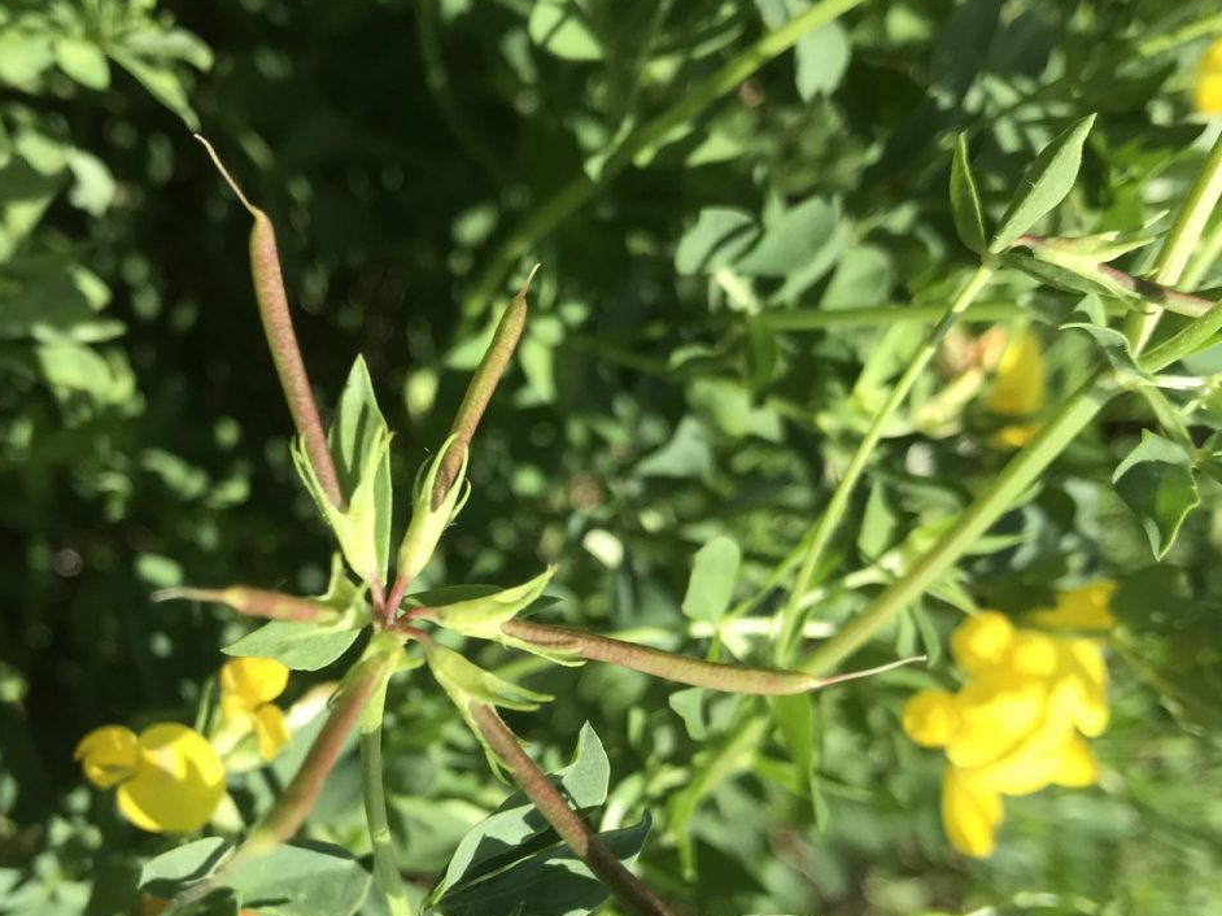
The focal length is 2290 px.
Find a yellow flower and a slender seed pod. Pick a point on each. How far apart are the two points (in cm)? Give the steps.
Yellow flower: at (1013, 715), depth ≈ 17.2 cm
Slender seed pod: at (679, 664), depth ≈ 13.5 cm
Offset in the image plane ≈ 2.9 cm
Depth offset = 17.2 - 13.5 = 3.7 cm
Distance = √(offset in the image plane² + depth offset²) = √(2.9² + 3.7²) = 4.7 cm
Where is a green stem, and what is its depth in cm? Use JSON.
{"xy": [828, 13], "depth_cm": 16.4}
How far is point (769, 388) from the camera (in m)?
0.19
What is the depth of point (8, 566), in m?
0.23
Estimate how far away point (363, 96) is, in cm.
23.0
